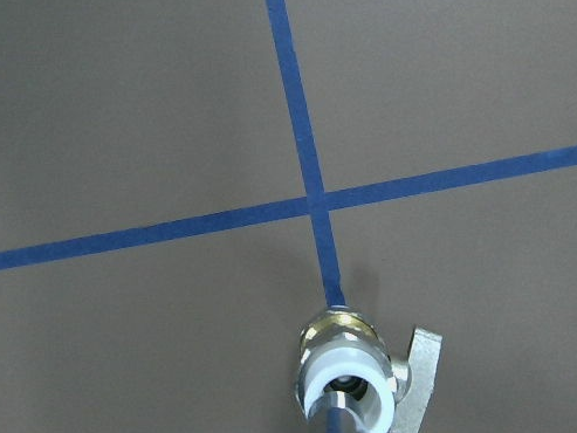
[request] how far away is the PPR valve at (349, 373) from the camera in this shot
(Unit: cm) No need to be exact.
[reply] about 20 cm
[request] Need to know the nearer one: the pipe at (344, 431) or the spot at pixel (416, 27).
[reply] the pipe at (344, 431)
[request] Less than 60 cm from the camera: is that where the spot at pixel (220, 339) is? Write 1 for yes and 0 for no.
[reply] 1
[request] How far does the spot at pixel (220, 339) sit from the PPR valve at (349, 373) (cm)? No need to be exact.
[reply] about 12 cm
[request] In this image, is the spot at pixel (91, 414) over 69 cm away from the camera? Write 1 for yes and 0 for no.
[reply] 0
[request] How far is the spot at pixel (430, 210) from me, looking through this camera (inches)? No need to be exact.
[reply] about 11 in
